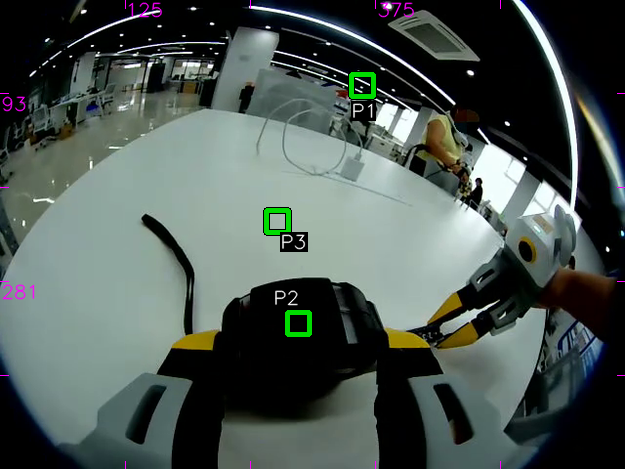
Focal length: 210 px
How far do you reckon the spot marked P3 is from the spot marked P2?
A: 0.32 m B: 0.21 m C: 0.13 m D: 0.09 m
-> B
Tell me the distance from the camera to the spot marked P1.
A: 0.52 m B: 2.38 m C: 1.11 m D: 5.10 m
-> D
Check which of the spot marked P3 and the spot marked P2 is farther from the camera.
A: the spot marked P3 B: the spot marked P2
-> A
